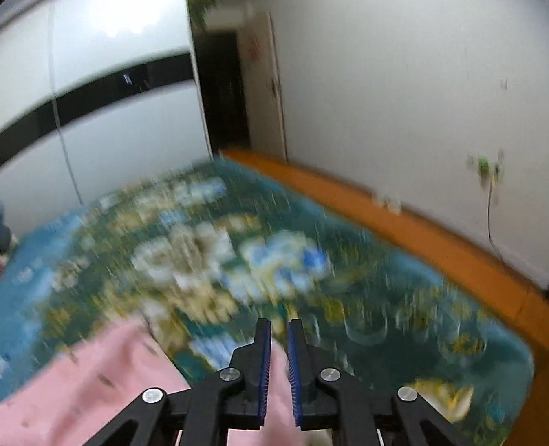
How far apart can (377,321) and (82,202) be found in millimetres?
1926

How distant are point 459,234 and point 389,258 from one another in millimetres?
1291

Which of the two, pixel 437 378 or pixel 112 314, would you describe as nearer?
pixel 437 378

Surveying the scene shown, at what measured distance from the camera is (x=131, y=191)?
1206 mm

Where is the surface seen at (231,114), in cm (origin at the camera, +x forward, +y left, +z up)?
(331.4, 60.0, 156.6)

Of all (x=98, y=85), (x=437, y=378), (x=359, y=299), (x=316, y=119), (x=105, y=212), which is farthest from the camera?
(x=316, y=119)

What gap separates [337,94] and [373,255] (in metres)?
1.869

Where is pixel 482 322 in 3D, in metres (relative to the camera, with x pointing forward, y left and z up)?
(0.274, -0.336, -0.143)

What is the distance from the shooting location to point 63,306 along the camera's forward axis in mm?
450

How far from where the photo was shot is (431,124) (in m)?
1.260

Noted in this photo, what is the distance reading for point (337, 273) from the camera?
1.423ft

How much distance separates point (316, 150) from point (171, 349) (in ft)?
7.733

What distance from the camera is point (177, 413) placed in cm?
5.5

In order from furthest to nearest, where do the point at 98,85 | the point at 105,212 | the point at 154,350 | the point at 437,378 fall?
the point at 98,85 > the point at 105,212 > the point at 154,350 > the point at 437,378

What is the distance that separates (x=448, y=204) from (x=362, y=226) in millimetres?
1203

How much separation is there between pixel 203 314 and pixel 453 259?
1.620 ft

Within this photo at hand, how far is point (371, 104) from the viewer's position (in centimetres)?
163.3

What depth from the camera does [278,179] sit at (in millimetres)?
921

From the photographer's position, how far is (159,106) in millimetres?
1498

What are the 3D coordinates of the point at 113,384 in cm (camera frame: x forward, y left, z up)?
(25.7, 24.3, -22.7)

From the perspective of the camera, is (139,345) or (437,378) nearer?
(437,378)

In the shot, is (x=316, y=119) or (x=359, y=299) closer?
(x=359, y=299)

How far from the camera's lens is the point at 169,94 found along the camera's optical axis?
1.505 m
